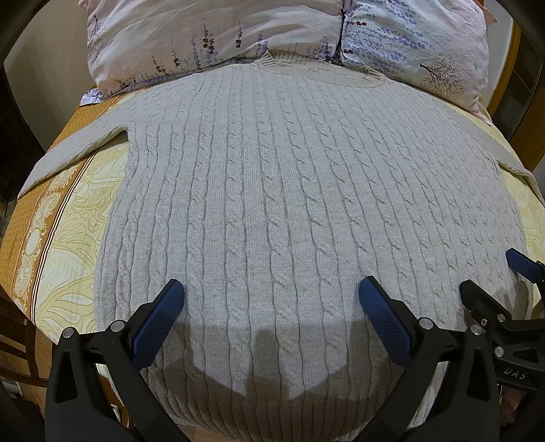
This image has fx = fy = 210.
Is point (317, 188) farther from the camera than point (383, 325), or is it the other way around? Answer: Point (317, 188)
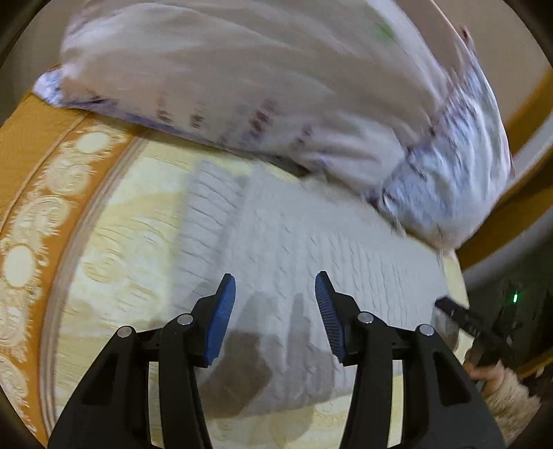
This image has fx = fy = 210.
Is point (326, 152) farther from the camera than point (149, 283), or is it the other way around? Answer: Point (326, 152)
